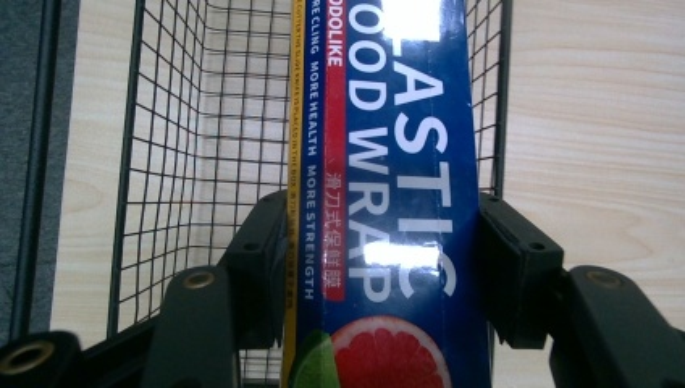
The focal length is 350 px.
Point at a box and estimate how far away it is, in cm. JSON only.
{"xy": [386, 325], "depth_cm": 7.2}
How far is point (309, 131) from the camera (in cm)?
8.2
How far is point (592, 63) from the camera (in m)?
0.229
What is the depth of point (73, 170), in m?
0.202
